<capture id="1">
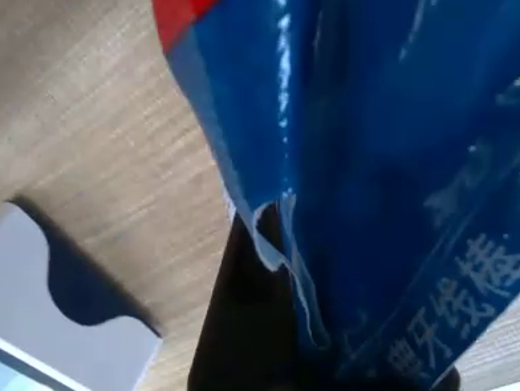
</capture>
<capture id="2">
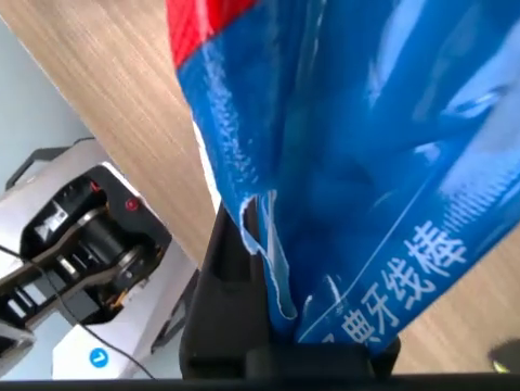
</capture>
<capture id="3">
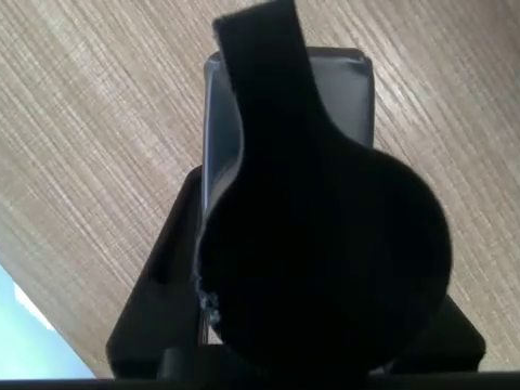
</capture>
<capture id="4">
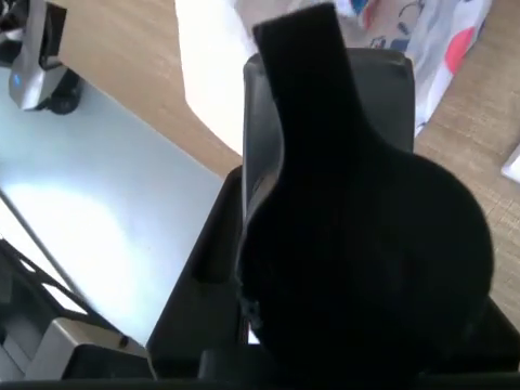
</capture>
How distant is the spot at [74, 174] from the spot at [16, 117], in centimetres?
60.7 centimeters.
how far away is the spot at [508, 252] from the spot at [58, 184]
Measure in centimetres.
194.7 centimeters.
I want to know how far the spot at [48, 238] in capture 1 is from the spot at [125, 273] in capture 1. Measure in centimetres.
4.1 centimeters.
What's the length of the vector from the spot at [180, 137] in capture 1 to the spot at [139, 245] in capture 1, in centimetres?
6.1 centimeters.
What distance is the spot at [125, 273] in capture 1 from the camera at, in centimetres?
21.4 centimeters.
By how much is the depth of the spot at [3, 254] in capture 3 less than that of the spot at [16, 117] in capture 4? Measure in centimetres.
179.0 centimeters.
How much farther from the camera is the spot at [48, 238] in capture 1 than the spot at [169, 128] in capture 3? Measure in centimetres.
3.6 centimeters.
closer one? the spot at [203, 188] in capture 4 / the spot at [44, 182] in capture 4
The spot at [203, 188] in capture 4.
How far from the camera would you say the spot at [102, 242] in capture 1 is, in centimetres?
20.6 centimeters.
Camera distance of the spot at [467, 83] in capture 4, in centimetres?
23.9 centimeters.
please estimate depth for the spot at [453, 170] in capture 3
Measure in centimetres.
17.2 centimeters.
